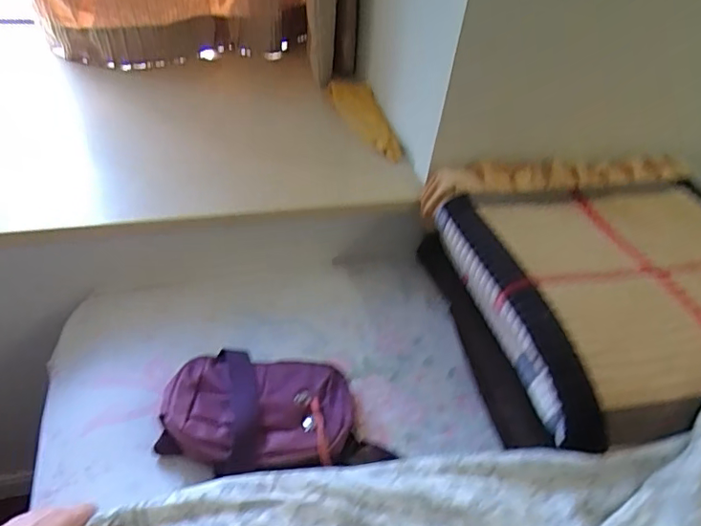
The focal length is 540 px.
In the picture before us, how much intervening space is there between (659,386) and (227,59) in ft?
3.551

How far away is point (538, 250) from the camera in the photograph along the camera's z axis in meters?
0.734

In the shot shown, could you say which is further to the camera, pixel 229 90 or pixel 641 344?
pixel 229 90

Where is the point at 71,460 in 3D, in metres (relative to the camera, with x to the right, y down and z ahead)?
(-0.332, 0.235, 0.644)

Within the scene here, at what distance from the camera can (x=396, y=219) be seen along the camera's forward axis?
0.897 meters

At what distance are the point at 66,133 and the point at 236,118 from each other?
36.2 cm

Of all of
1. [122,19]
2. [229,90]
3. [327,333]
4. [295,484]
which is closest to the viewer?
[295,484]

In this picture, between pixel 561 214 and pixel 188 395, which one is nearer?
pixel 188 395

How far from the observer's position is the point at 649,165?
0.931 metres

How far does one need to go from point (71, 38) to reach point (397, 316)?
0.875m

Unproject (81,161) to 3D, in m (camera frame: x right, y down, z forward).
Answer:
(-0.585, -0.222, 1.178)

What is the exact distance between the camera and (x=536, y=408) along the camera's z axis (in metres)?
0.640

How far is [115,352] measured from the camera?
750mm

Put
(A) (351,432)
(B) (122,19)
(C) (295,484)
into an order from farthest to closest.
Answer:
1. (B) (122,19)
2. (A) (351,432)
3. (C) (295,484)

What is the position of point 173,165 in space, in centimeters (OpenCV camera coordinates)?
(-39.2, -21.5, 119.9)

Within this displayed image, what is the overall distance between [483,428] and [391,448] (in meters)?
0.132

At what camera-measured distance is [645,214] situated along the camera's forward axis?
0.836 meters

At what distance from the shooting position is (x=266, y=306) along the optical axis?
34.73 inches

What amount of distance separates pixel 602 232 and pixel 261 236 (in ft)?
1.701

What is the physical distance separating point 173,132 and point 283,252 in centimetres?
49.5

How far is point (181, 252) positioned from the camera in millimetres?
854

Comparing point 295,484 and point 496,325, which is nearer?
point 295,484

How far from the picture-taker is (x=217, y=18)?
1.261 meters
